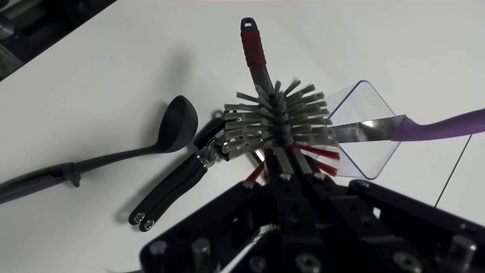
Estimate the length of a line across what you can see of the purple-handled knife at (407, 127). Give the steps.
Physical size ≈ 3.2 cm
Opposite edges: (407, 117), (409, 141)
Size in the image = √((409 − 407)² + (141 − 117)²) = 24 px
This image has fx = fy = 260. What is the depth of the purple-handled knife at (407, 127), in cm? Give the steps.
Distance from the camera = focal length × physical size ÷ size in the image = 260 × 3.2 ÷ 24 = 34.7 cm
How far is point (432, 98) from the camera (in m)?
0.639
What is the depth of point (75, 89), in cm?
38.6
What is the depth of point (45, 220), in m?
0.355
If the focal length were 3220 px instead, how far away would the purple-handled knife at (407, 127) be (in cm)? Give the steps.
Distance from the camera = focal length × physical size ÷ size in the image = 3220 × 3.2 ÷ 24 = 429.3 cm
